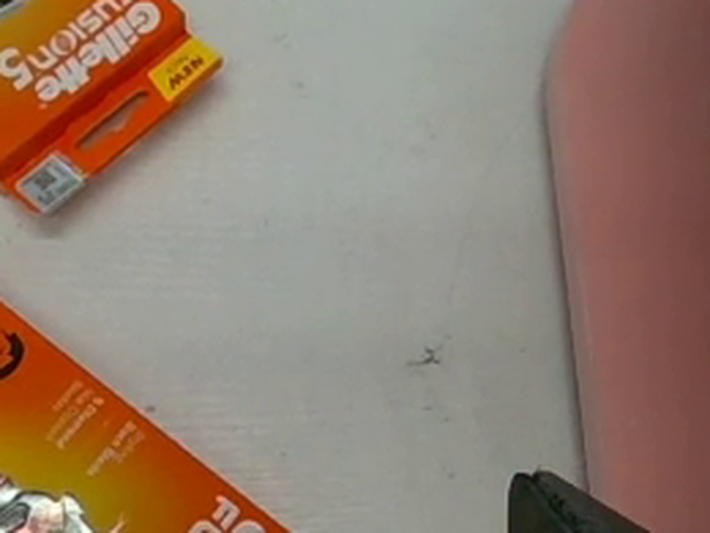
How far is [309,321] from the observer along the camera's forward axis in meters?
0.408

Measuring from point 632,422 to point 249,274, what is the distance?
0.491 feet

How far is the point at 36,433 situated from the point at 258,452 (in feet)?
0.264

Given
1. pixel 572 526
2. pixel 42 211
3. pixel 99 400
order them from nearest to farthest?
pixel 572 526, pixel 99 400, pixel 42 211

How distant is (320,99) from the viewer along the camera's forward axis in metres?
0.444

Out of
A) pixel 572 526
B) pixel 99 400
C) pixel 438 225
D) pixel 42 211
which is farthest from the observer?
pixel 438 225

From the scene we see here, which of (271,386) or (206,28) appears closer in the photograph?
(271,386)

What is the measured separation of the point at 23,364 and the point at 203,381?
0.219 feet

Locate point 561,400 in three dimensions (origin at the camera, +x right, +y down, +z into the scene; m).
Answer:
(0.077, 0.051, 0.412)

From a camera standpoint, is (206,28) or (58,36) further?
(206,28)

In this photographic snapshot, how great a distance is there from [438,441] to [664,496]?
0.266ft

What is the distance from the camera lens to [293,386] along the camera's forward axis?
398mm

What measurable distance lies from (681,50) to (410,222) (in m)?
0.127

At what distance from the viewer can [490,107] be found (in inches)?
17.86

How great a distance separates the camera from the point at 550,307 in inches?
16.74

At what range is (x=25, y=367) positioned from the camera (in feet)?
1.187

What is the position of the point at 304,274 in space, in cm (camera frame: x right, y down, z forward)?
(-2.0, 0.4, 41.5)

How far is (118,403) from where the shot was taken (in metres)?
0.362

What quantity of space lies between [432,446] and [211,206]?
0.125 meters

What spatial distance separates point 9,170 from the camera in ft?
1.294

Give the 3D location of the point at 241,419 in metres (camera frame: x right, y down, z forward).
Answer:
(-0.042, 0.056, 0.390)

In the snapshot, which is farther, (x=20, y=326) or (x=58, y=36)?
(x=58, y=36)

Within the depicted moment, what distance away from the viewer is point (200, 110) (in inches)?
17.07
